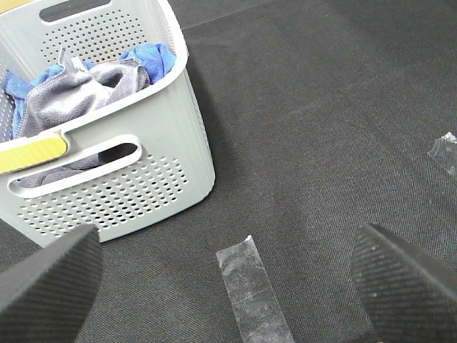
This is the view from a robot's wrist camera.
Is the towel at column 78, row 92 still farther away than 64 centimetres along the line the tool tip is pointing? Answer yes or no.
No.
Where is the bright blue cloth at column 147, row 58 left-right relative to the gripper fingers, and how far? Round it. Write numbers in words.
Eleven centimetres left.
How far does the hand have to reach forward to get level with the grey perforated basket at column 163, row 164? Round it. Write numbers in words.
Twenty-three centimetres.
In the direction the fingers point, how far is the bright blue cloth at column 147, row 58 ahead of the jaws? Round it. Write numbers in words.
Forty-three centimetres.
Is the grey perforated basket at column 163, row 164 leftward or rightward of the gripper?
Left.
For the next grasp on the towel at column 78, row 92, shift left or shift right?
Left.
